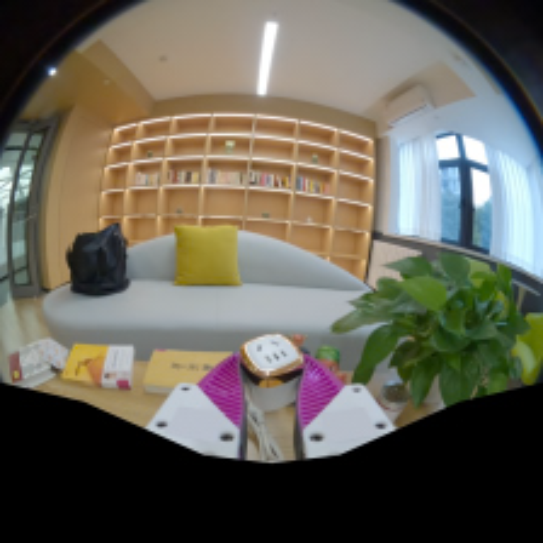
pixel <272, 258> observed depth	135.6 centimetres.
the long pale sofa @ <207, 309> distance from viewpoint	87.8 centimetres.
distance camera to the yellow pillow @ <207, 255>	118.0 centimetres.
